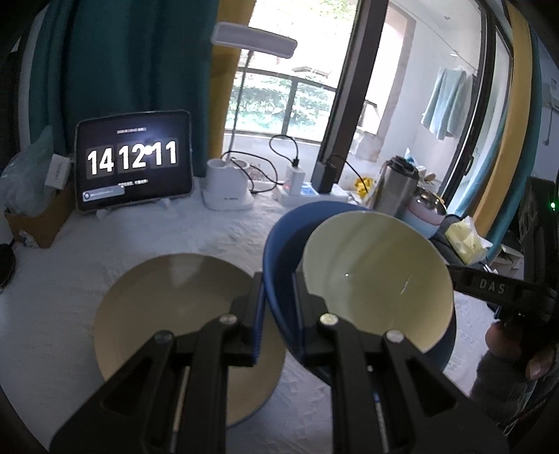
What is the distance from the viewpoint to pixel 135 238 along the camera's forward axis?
0.285 m

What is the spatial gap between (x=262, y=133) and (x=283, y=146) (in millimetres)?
264

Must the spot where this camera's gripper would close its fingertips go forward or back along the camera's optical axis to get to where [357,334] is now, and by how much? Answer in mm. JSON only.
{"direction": "back", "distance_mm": 63}

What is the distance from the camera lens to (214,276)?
9.33 inches

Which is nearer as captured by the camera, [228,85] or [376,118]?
[228,85]

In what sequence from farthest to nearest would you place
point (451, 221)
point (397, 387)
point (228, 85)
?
point (451, 221) → point (228, 85) → point (397, 387)

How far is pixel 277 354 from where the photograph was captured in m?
0.168

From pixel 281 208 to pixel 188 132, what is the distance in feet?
0.827

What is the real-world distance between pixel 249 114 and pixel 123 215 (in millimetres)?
1820

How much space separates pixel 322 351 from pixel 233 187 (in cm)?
39.1

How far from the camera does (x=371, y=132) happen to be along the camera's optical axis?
2.080 metres

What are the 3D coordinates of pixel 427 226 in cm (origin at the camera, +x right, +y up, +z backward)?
(34.8, -0.2, -41.3)

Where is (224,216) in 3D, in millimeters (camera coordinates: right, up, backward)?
(-98, 17, -388)

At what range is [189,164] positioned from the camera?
38.8 centimetres

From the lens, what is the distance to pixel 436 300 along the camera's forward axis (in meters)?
0.119

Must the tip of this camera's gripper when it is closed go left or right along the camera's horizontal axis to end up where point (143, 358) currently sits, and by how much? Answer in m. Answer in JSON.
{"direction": "left", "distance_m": 0.046}

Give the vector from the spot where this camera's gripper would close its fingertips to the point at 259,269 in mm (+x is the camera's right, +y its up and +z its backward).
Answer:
(-27, -29, -175)

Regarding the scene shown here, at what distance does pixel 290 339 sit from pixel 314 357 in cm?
2.6

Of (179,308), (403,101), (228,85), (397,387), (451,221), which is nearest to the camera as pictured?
(397,387)

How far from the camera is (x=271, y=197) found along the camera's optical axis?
0.482 metres

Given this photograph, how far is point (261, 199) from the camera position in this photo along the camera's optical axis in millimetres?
466

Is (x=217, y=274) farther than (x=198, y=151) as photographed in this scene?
No

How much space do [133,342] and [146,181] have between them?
0.291 meters

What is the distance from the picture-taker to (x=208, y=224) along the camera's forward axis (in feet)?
1.177

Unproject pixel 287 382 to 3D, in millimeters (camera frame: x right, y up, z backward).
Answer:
(10, -164, -179)

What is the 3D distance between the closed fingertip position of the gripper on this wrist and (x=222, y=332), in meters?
0.064
